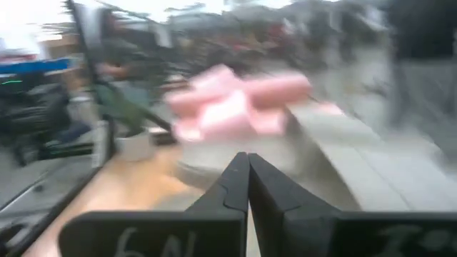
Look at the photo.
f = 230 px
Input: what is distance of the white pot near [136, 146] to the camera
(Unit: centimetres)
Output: 67.3cm
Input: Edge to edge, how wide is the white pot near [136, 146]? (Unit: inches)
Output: 2.9in
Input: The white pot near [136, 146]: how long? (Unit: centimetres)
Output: 10.5cm
